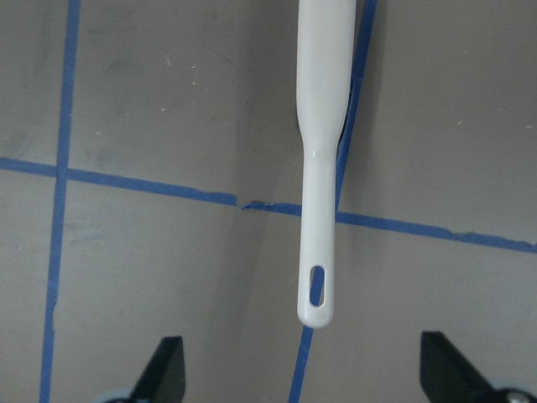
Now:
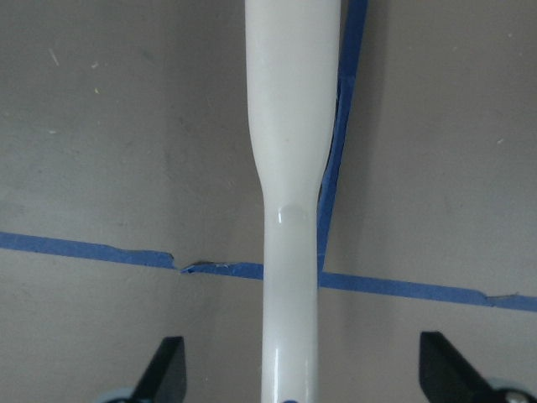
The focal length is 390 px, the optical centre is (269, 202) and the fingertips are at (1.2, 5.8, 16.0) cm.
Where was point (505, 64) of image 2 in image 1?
[462, 71]
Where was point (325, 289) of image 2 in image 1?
[339, 223]
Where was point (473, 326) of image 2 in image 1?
[442, 254]
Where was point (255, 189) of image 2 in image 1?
[293, 151]
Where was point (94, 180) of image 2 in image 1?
[188, 143]
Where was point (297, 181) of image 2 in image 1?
[325, 137]
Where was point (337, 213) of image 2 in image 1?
[348, 171]
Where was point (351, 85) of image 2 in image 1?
[359, 82]
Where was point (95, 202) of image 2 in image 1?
[187, 158]
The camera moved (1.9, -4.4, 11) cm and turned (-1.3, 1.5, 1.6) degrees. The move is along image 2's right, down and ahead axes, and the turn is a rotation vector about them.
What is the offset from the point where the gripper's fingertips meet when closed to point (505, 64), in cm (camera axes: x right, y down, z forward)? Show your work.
Match in image 1: (462, 71)
Lens distortion: small
With the camera's turn undone = (462, 71) rotated by (1.3, -1.5, -1.6) degrees = (447, 58)
Disparity in x = 447 - 505 = -58 px
Pixels from centre = 447 - 269 = 178 px
Depth = (focal length * move right - pixels from centre * move ahead) / disparity = (390 * 1.9 - 178 * 11) / (-58) = (741 - 1958) / (-58) = -1217 / (-58) = 21.0 cm
Right of the camera = (x - centre x) * depth / focal length = (505 - 269) * 21.0 / 390 = 12.7 cm
Down from the camera = (y - centre y) * depth / focal length = (64 - 202) * 21.0 / 390 = -7.4 cm
Offset = (right, down, depth) - fingertips = (12.7, -7.4, 21.0) - (1.2, 5.8, 16.0) = (11.5, -13.2, 5.0) cm
Between the fingers? no
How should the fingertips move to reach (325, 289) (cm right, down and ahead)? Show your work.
Match in image 1: (339, 223)
Lens distortion: small
With the camera's turn undone = (339, 223) rotated by (1.3, -1.5, -1.6) degrees = (329, 212)
Disparity in y = 212 - 289 = -77 px
Pixels from centre = 212 - 202 = 10 px
Depth = (focal length * move down - pixels from centre * move ahead) / disparity = (390 * (-4.4) - 10 * 11) / (-77) = (-1716 - 110) / (-77) = -1826 / (-77) = 23.7 cm
Right of the camera = (x - centre x) * depth / focal length = (325 - 269) * 23.7 / 390 = 3.4 cm
Down from the camera = (y - centre y) * depth / focal length = (289 - 202) * 23.7 / 390 = 5.3 cm
Offset = (right, down, depth) - fingertips = (3.4, 5.3, 23.7) - (1.2, 5.8, 16.0) = (2.2, -0.5, 7.7) cm
Between the fingers? no
